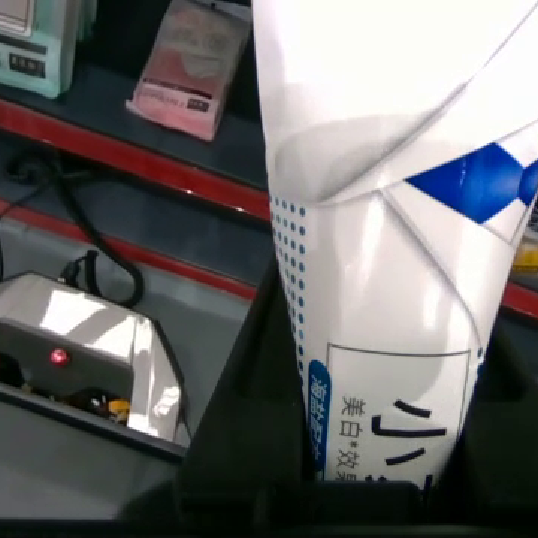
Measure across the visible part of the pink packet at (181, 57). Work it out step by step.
Actual span ≈ 11.5 cm
Edges: (154, 47), (232, 76)
Span in the image = √((232 − 154)² + (76 − 47)²) = 83 px
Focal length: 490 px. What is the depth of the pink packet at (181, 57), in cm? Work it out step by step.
Distance from the camera = focal length × actual span / span in the image = 490 × 11.5 / 83 = 67.9 cm
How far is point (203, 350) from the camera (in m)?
1.104
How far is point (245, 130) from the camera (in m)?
0.700
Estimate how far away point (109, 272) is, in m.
1.104
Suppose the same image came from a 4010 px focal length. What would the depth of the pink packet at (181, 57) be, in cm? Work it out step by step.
Distance from the camera = focal length × actual span / span in the image = 4010 × 11.5 / 83 = 555.6 cm
